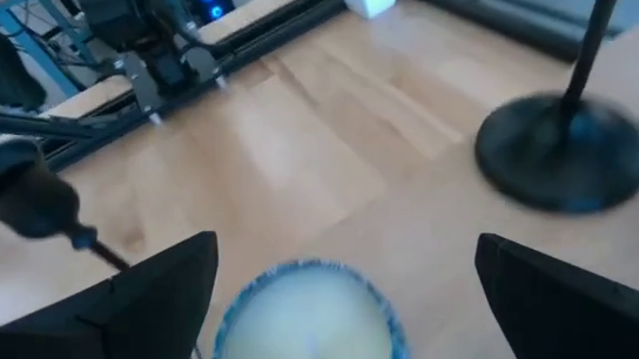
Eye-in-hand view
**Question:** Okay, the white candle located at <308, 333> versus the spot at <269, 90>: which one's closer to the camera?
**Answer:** white candle located at <308, 333>

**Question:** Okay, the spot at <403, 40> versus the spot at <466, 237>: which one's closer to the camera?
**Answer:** spot at <466, 237>

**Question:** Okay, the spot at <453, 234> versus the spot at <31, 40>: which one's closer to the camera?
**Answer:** spot at <453, 234>

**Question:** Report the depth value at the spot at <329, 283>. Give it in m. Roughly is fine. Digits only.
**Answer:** 0.13

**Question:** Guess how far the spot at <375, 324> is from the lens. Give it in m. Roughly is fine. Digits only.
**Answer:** 0.12

